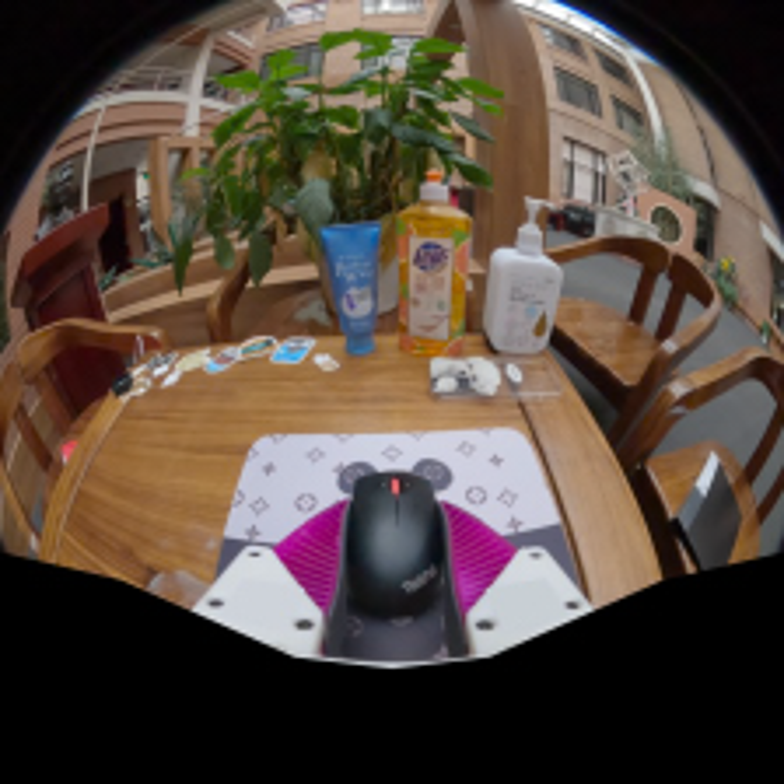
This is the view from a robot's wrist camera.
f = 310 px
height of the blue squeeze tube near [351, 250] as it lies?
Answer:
Around 151 millimetres.
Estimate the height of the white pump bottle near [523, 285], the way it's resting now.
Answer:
Around 151 millimetres.
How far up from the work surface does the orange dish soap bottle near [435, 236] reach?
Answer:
Around 193 millimetres.
